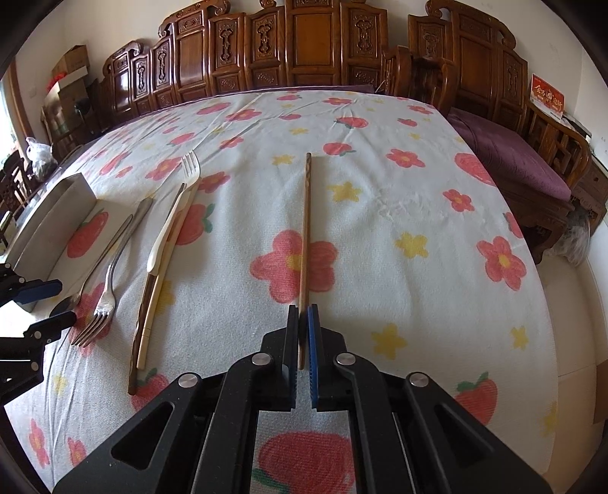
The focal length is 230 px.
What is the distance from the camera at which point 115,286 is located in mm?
148

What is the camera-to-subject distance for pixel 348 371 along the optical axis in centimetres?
7.4

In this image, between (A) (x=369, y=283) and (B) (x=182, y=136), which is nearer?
(A) (x=369, y=283)

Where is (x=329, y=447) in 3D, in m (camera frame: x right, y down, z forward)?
(0.013, 0.092, 0.085)

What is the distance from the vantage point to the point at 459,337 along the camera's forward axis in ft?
0.367

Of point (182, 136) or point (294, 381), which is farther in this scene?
point (182, 136)

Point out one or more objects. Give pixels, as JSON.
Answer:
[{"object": "purple-cushioned bench", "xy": [509, 152]}]

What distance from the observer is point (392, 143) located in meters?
0.253

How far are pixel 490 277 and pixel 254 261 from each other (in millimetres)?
175

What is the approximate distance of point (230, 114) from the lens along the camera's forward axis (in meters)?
0.366

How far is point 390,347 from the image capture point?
4.51 inches

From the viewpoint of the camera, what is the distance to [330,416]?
95 mm

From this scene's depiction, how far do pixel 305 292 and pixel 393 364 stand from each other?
6.6 cm

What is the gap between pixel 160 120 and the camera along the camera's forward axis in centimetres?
44.2

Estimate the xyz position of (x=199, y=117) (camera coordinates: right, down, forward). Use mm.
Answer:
(-211, -283, 384)

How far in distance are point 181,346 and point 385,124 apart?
366 millimetres

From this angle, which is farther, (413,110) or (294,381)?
(413,110)

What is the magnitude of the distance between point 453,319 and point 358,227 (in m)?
0.093
